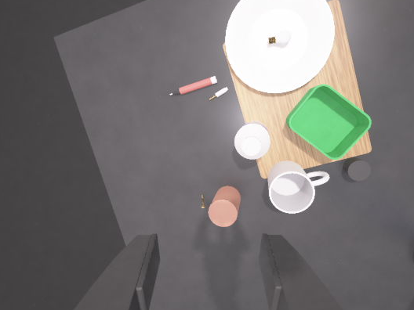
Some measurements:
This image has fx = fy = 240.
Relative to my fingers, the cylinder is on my right.
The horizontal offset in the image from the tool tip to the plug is 0.019 m to the right.
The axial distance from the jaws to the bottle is 0.269 m.
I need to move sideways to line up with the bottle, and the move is 0.064 m to the right.
